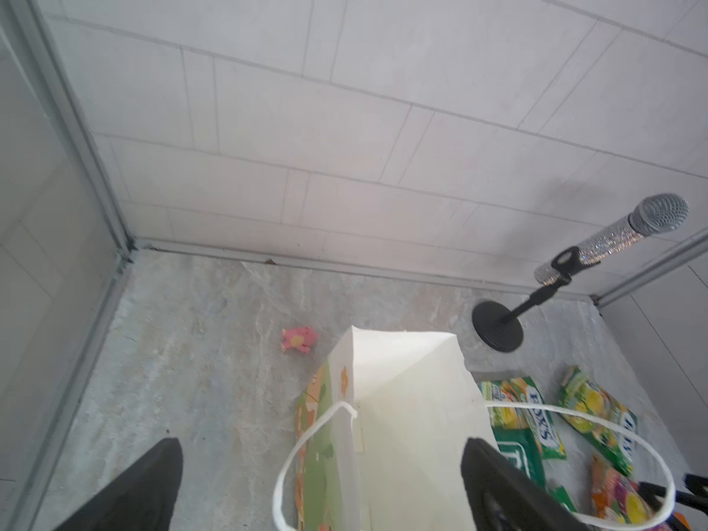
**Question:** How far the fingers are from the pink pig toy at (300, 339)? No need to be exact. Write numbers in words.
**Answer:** Four hundred nineteen millimetres.

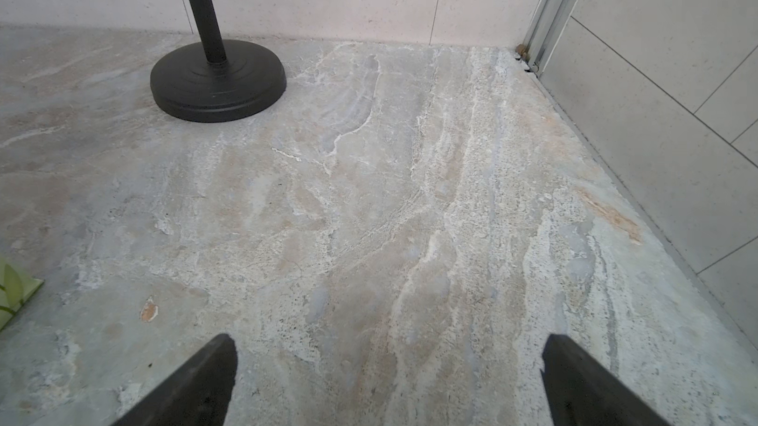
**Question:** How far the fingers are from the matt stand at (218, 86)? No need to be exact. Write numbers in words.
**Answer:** Two hundred sixty-six millimetres.

